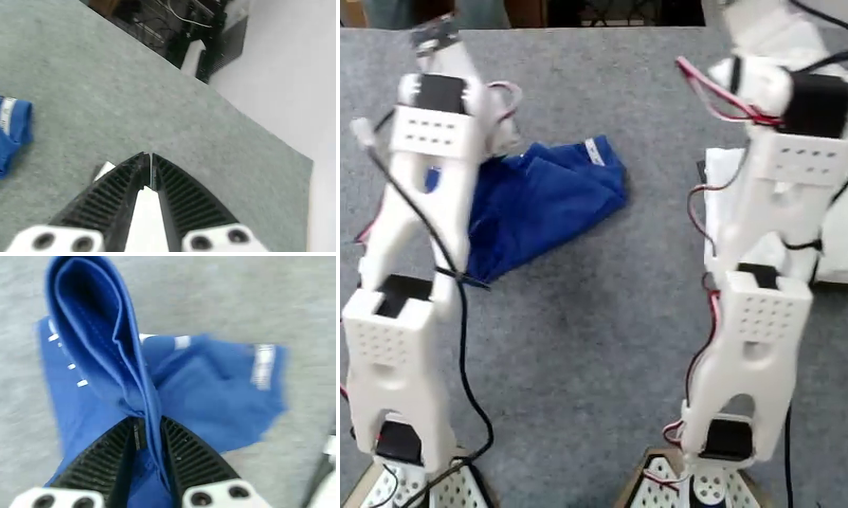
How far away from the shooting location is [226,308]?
22.4 cm

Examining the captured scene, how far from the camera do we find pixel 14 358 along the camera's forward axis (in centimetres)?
19.6

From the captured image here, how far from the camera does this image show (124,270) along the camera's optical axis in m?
0.202

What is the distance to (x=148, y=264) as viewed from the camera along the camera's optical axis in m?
0.205

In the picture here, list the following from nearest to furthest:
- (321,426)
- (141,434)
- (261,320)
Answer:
(141,434), (261,320), (321,426)

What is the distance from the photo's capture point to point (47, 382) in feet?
0.652

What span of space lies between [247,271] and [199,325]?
67 millimetres

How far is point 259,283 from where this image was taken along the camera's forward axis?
0.741ft

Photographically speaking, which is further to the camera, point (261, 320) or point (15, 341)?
point (261, 320)

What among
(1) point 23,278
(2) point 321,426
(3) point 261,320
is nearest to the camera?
(1) point 23,278

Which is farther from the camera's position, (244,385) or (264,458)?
(264,458)

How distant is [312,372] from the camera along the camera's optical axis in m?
0.250

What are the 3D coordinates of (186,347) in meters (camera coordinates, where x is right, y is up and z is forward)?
(0.020, 0.027, 0.200)

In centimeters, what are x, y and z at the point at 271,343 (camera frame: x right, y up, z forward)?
(10.7, 3.6, 23.7)

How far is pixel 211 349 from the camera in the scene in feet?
0.670

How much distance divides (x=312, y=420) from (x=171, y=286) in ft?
0.670

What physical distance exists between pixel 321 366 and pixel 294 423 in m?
0.067

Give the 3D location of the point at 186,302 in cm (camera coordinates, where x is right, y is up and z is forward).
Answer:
(2.2, 7.0, 21.6)

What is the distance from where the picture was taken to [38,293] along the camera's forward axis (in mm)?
192

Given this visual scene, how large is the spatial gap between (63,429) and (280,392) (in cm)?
19.8

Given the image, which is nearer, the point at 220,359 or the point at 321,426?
the point at 220,359

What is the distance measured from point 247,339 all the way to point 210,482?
0.591ft

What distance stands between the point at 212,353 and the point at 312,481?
19.7 cm
